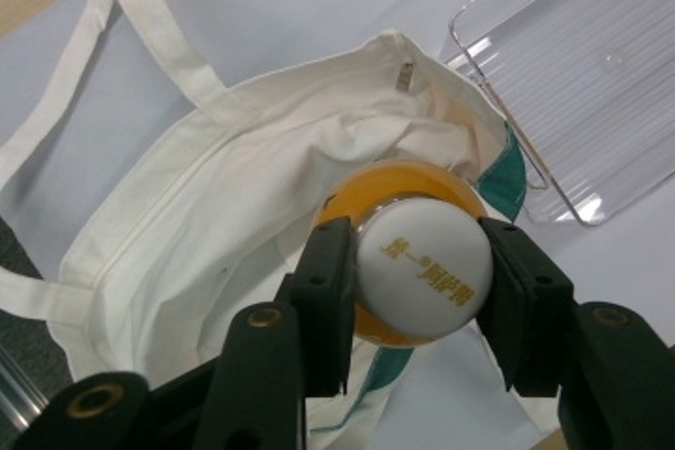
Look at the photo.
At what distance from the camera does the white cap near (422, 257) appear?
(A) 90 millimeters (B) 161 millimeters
(A)
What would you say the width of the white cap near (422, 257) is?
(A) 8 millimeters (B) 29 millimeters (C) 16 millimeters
(B)
